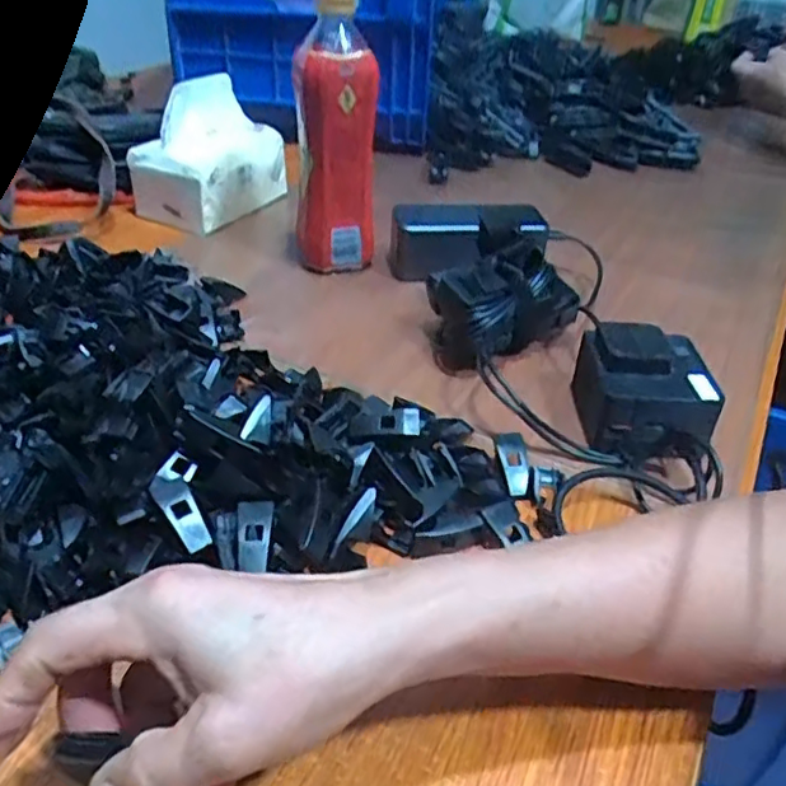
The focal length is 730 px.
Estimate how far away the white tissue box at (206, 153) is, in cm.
70.7
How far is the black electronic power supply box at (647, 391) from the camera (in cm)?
45.2
